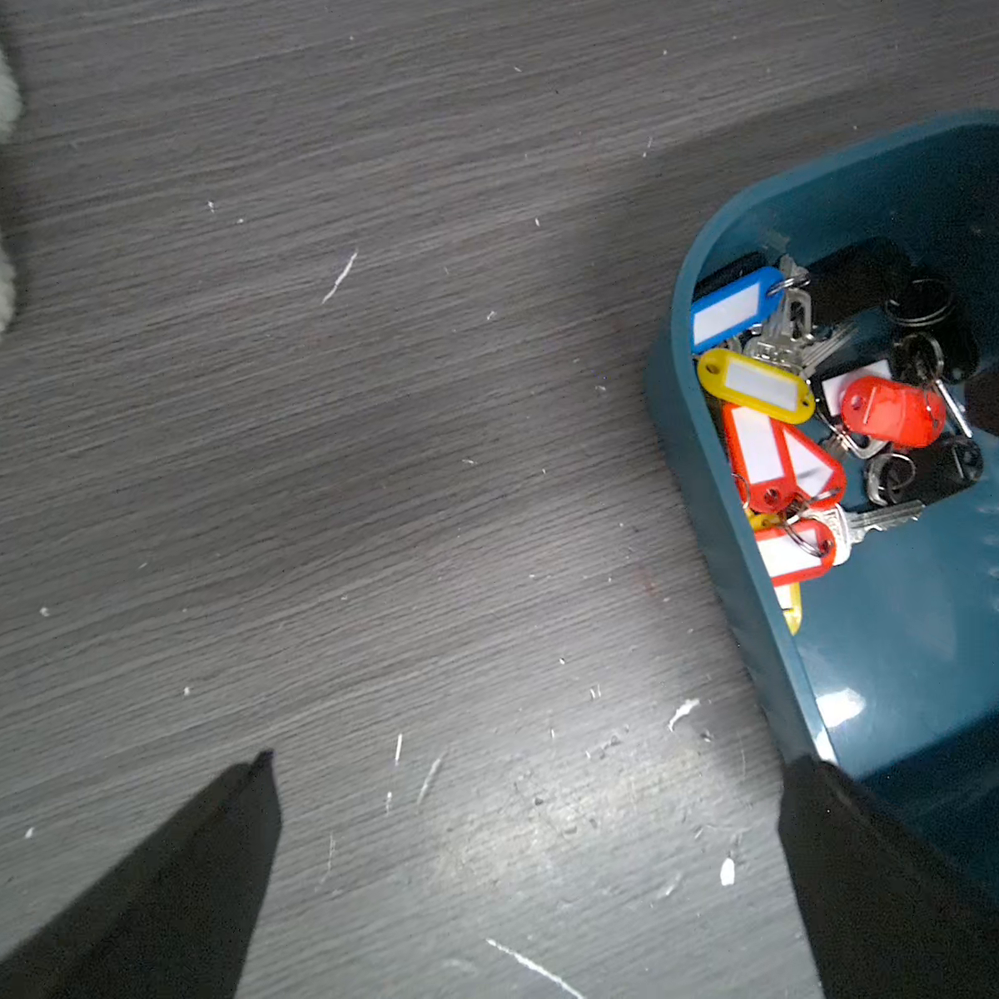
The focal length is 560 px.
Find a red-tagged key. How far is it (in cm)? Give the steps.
Pixel: (890, 410)
Opposite edges: (842, 401), (944, 425)
Span in pixels = √((944 - 842)² + (425 - 401)²) = 105 px
Real span ≈ 4.5 cm
Depth = focal length · real span / span in pixels = 560 · 4.5 / 105 = 24.0 cm
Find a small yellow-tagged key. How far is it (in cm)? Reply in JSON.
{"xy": [734, 376], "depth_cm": 22.0}
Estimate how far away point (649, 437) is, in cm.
23.2
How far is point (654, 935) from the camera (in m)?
0.22
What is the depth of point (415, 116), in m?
0.23
